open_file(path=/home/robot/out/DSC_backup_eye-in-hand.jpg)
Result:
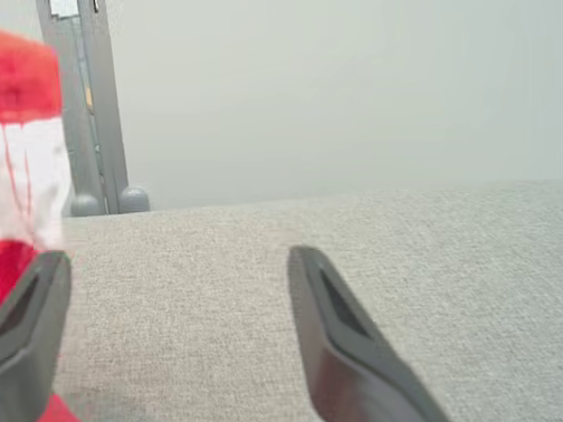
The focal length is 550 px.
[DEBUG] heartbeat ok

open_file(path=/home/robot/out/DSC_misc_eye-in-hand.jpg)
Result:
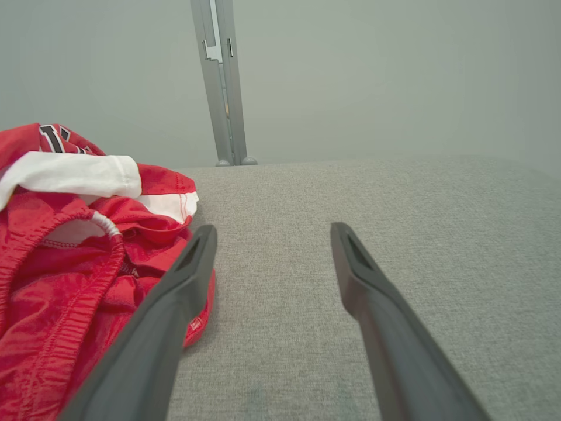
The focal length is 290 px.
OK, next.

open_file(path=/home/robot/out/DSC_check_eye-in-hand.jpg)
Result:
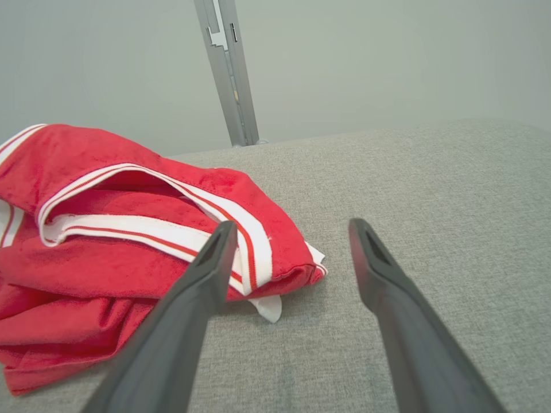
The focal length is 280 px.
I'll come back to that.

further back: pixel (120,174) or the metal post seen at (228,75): the metal post seen at (228,75)
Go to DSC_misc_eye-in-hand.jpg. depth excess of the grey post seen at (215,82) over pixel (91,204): 410 millimeters
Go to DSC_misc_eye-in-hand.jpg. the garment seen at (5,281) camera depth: 142 millimeters
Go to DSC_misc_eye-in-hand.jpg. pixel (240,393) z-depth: 157 millimeters
